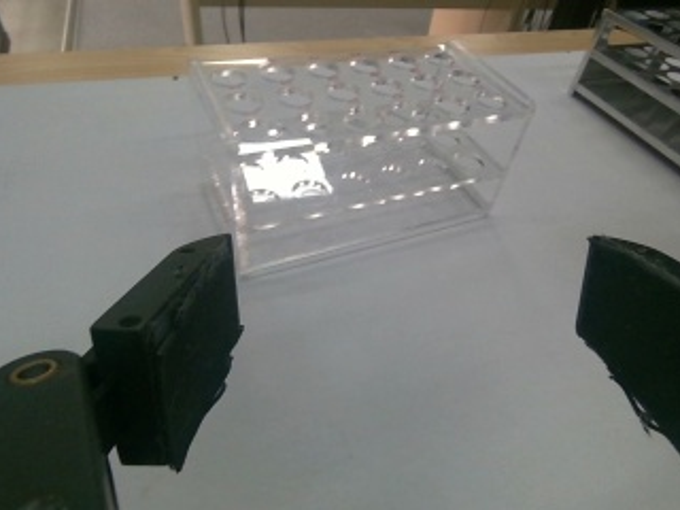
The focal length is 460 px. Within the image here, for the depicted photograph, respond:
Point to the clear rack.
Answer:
(358, 149)

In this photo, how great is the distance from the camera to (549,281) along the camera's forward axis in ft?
0.800

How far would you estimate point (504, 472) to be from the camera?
17.2cm

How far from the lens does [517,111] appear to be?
0.224 meters

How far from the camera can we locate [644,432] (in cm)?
18.8

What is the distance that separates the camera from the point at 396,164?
0.226 meters

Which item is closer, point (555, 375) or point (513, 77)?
point (555, 375)

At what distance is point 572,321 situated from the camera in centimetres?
22.6

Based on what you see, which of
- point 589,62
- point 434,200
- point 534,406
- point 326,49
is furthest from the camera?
point 326,49

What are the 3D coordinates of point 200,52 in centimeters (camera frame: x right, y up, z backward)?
(-13.0, 19.1, -43.8)

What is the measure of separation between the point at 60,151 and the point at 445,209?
0.752 feet

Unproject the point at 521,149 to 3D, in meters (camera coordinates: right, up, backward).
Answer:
(0.134, 0.078, -0.334)

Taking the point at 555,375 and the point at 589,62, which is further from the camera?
the point at 589,62

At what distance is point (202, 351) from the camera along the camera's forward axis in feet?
0.259

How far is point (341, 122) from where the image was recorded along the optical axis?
0.202m

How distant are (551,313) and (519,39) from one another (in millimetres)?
445

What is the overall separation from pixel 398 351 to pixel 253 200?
0.094 metres

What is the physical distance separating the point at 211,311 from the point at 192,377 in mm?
12
